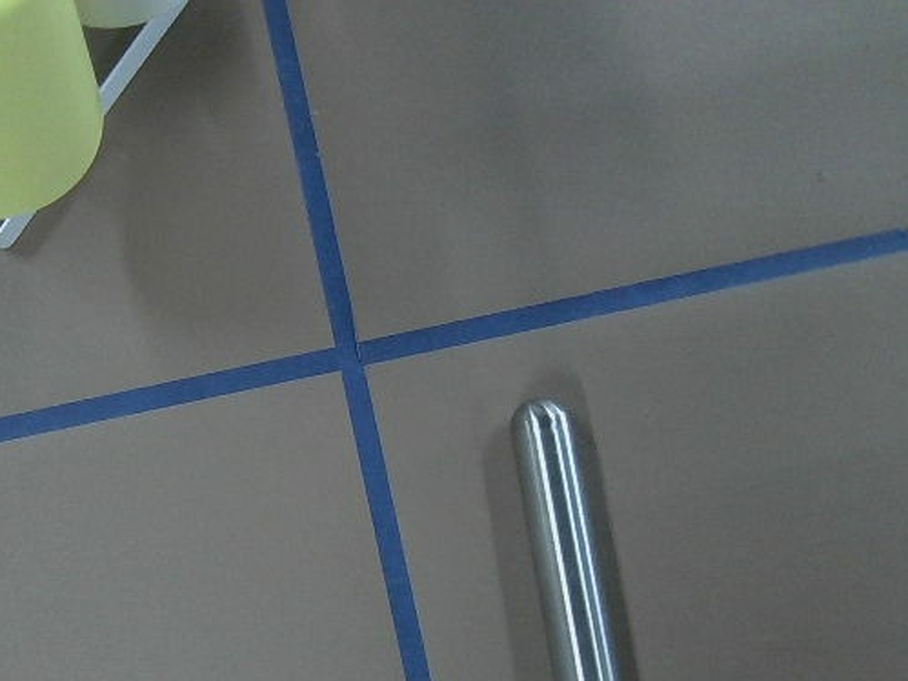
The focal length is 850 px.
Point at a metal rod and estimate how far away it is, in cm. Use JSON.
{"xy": [583, 652], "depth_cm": 32.7}
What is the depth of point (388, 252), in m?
0.346
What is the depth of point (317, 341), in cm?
34.6
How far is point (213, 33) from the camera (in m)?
0.348
